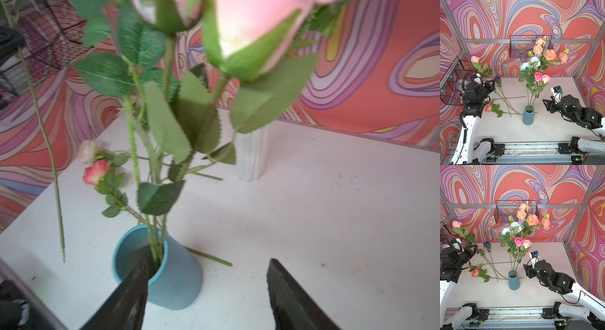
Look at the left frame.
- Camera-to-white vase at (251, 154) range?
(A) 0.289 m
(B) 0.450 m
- (B) 0.450 m
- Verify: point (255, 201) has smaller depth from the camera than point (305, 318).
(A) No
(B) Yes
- (A) No
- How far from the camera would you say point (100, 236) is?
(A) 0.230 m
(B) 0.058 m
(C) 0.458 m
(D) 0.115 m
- (C) 0.458 m
